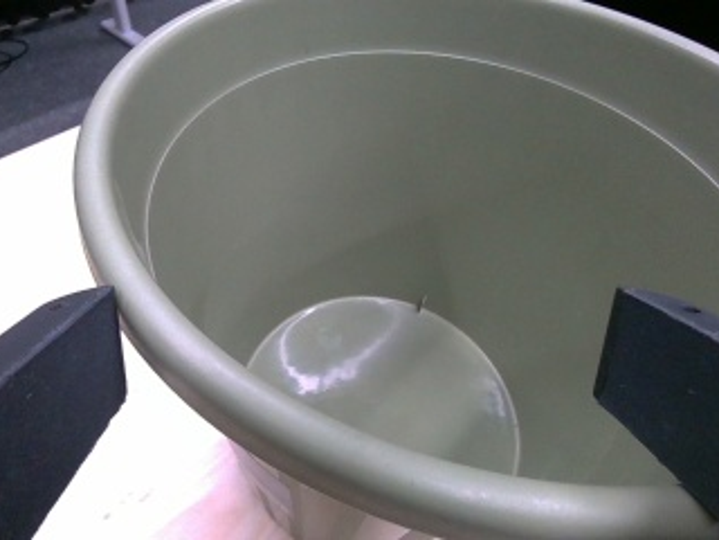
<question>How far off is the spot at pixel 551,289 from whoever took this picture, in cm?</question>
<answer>21.7 cm.</answer>
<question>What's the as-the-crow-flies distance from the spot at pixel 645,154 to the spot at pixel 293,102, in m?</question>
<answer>0.140 m.</answer>
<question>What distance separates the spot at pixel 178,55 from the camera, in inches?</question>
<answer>6.4 in.</answer>
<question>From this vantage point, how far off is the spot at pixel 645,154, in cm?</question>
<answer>19.6 cm.</answer>
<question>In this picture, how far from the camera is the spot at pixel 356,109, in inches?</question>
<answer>8.4 in.</answer>
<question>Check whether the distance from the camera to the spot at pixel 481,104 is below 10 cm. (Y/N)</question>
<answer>N.</answer>
